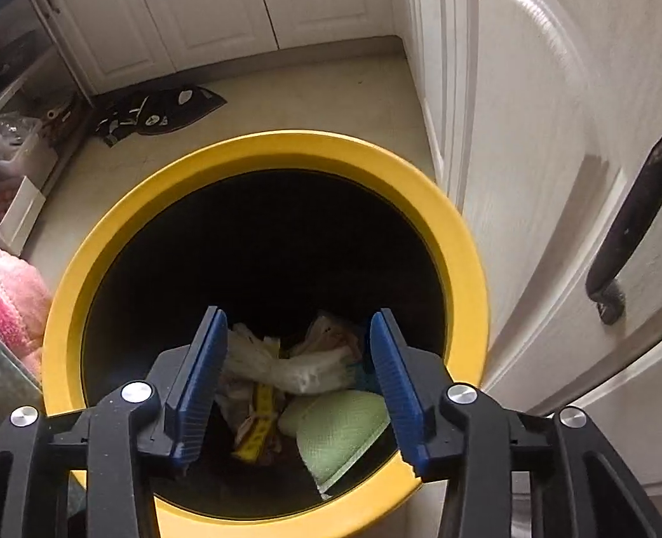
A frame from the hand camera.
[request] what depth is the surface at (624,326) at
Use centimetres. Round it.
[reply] Depth: 13 centimetres.
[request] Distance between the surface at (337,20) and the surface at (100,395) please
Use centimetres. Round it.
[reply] That's roughly 127 centimetres.
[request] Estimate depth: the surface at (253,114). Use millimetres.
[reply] About 1166 millimetres from the camera.
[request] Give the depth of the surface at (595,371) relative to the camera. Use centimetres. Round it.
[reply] Somewhere near 16 centimetres.
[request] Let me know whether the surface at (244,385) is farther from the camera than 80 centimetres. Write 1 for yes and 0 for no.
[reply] 0
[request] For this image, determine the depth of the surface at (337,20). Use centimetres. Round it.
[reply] Close to 110 centimetres.
